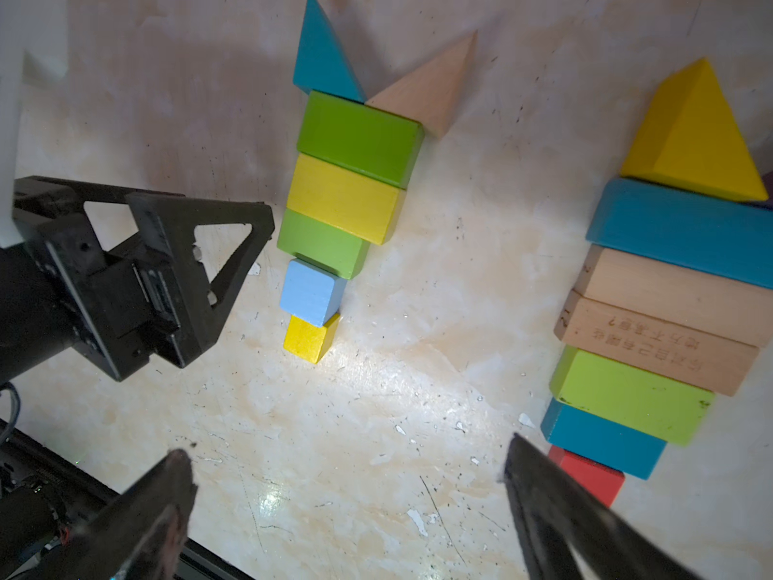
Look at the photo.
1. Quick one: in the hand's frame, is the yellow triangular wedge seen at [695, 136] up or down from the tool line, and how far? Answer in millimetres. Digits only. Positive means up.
77
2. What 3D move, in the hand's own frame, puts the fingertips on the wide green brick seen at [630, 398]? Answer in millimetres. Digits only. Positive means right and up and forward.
[143, -37, 62]
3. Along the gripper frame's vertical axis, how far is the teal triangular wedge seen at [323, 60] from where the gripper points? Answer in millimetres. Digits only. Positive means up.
107
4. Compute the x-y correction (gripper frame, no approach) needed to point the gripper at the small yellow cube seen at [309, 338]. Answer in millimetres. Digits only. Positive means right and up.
[-27, -33]
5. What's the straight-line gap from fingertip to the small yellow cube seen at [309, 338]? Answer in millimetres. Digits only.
112
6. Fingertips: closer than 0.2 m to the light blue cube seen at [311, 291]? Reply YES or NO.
YES.
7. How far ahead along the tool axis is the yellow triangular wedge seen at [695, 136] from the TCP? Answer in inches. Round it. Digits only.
3
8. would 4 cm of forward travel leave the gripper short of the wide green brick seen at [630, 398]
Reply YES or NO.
YES.
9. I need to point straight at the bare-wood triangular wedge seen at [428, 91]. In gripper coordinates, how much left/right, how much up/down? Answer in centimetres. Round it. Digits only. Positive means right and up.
[4, 9]
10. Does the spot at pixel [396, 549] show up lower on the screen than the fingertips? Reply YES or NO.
YES.
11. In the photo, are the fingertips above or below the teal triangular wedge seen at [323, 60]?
Below.
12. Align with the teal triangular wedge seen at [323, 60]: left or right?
left
